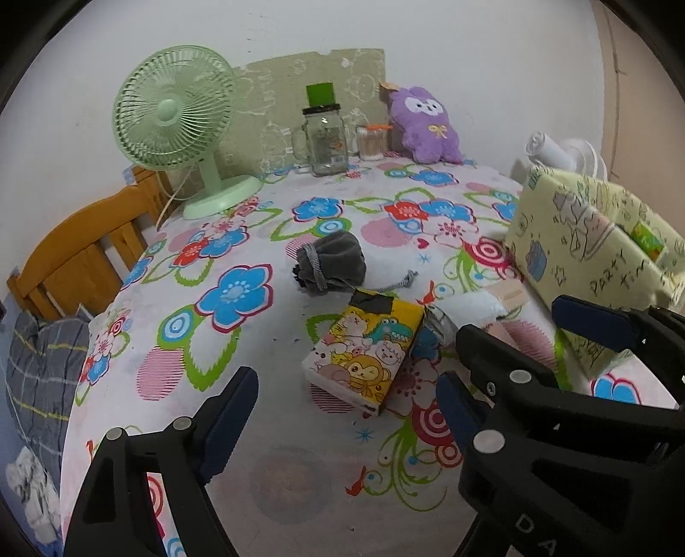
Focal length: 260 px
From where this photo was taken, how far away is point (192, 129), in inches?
Looks like 11.3 inches.
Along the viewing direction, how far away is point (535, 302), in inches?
The camera is 7.4 inches from point (535, 302).
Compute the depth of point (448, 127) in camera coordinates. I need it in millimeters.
Point (448, 127) sits about 459 millimeters away.
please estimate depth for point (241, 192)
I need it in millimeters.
About 441 millimeters from the camera.
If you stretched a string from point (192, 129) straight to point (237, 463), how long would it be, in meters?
0.426 meters
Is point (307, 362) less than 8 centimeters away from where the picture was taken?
No
